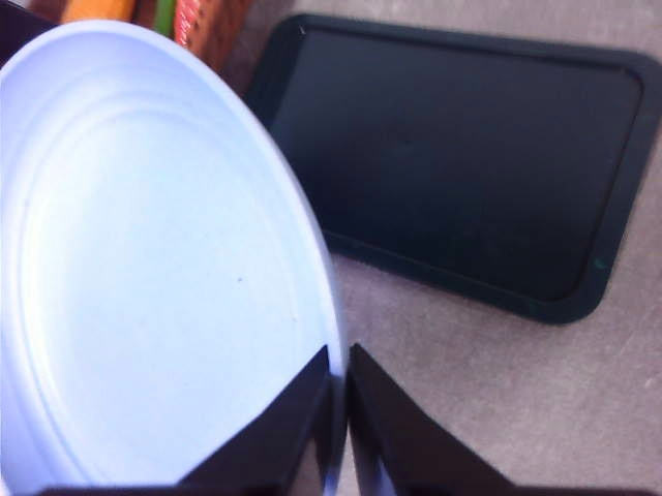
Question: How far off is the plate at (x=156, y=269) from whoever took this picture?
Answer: Roughly 17.2 cm from the viewpoint.

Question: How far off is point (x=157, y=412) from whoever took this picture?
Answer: Roughly 17.5 cm from the viewpoint.

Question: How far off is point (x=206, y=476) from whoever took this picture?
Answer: Roughly 6.7 cm from the viewpoint.

